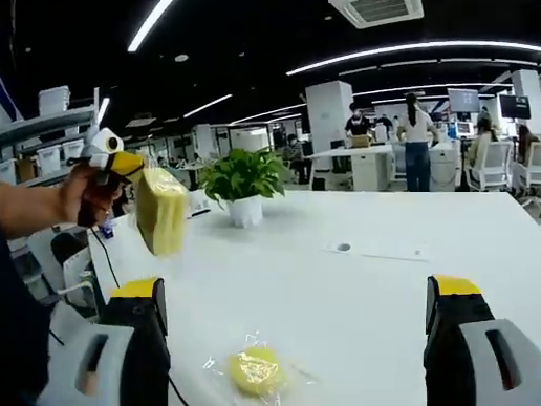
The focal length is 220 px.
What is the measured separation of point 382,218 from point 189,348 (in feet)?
2.368

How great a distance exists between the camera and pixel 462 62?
110.85 inches

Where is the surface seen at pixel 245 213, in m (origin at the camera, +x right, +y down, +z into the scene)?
(-0.099, 0.043, 0.887)

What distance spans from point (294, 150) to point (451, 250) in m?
5.368

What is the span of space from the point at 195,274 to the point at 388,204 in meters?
0.791

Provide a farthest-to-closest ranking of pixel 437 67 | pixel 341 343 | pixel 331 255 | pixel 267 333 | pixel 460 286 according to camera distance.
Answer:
pixel 437 67 → pixel 331 255 → pixel 267 333 → pixel 341 343 → pixel 460 286

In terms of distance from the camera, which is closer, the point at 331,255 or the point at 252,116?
the point at 331,255

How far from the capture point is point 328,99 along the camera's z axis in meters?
5.204

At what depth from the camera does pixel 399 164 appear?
2.794 meters

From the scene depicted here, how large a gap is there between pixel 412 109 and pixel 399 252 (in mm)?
2388

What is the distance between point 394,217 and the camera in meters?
0.713

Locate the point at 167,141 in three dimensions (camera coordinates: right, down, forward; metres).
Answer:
(-2.989, -1.680, 5.647)

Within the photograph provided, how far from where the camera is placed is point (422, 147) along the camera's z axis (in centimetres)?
210.4

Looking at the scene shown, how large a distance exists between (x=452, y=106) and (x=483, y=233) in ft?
8.933

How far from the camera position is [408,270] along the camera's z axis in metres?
0.429

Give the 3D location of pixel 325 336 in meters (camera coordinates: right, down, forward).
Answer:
(0.088, 0.237, 0.329)

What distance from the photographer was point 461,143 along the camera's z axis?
218.9 centimetres

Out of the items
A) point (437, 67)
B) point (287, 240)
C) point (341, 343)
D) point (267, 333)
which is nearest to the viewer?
point (341, 343)

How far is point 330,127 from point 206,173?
519.8cm

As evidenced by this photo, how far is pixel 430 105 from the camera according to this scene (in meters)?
4.958

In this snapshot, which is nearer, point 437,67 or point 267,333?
point 267,333

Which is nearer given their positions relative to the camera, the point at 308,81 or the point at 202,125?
the point at 308,81

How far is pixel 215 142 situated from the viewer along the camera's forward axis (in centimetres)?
568.2
